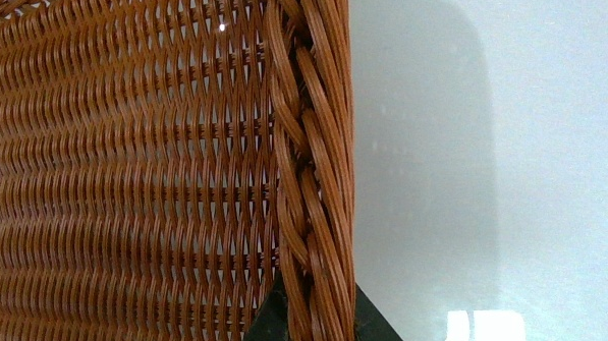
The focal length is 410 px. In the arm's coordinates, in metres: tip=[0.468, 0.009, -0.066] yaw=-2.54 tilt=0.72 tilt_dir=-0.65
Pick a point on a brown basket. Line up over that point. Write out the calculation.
Brown basket: pixel (154, 116)
Spot straight below the gripper: (314, 283)
Offset right in the image ≈ -0.074 m
Offset up in the image ≈ 0.062 m
Image right, in the arm's axes = (cos(yaw), sin(yaw)) = (cos(-2.54), sin(-2.54)) = (-0.824, -0.566)
Image up, in the arm's axes = (-sin(yaw), cos(yaw)) = (0.566, -0.824)
Move = offset right * image right + offset up * image up = -0.074 * (-0.824, -0.566) + 0.062 * (0.566, -0.824) = (0.096, -0.009) m
Goal = tip + move = (0.468, 0.009) + (0.096, -0.009) = (0.564, 0.000) m
Length of the move = sqrt(0.096^2 + (-0.009)^2) = 0.096 m
Already lined up (within 0.02 m)? 0.096 >= 0.02, so no
